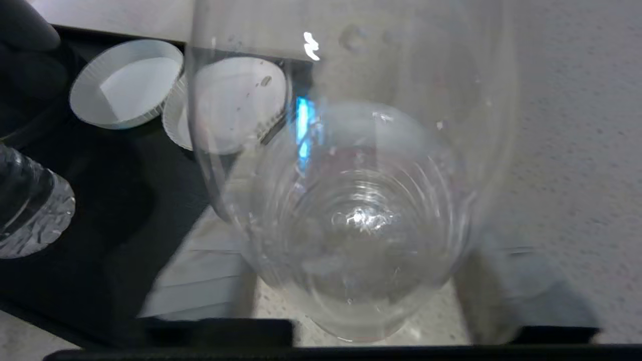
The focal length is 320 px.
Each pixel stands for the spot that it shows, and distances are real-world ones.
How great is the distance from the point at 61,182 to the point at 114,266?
3.20 inches

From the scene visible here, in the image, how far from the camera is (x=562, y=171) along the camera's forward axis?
21.9 cm

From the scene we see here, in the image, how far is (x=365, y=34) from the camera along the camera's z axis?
0.298m

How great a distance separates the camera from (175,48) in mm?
309

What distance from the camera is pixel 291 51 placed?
11.58 inches

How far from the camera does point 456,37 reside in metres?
0.284

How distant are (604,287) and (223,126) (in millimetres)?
273

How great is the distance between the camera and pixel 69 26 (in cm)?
36.2

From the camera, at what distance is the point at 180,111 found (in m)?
0.278

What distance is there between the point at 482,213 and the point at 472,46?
0.154 metres

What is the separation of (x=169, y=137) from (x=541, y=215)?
10.97 inches

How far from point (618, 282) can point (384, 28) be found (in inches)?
10.12

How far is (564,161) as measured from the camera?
22.1cm

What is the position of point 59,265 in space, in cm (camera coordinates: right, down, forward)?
(-18.2, 5.8, 22.2)

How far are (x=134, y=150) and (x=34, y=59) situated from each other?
4.66 inches

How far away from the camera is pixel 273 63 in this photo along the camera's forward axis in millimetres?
287

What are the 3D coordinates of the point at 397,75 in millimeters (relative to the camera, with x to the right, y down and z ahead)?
(64, -89, 271)

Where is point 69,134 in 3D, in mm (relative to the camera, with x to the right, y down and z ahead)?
(-221, -42, 280)
